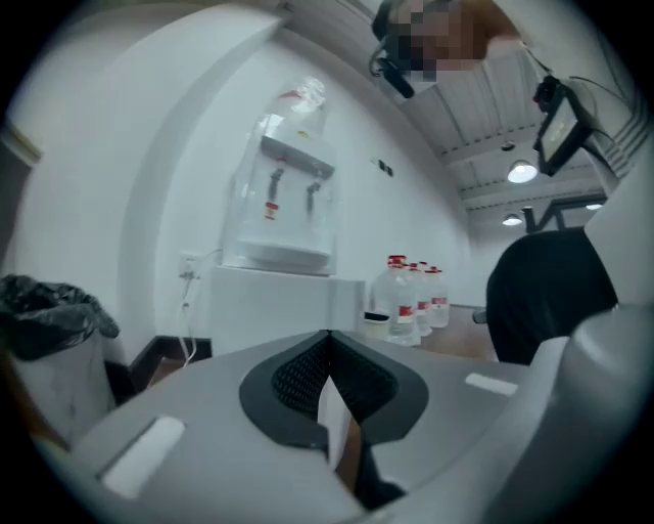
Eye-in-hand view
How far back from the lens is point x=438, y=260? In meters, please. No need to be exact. It's roughly 1.77 meters from the lens.
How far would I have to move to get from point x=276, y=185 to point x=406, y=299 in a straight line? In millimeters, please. Close to 824 millimeters.
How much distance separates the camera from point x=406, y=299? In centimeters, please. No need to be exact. Around 79 centimeters.
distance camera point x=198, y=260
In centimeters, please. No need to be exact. I'd say 48 centimeters.
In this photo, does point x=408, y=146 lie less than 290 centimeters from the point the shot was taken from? Yes.
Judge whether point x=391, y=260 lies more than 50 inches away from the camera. No.
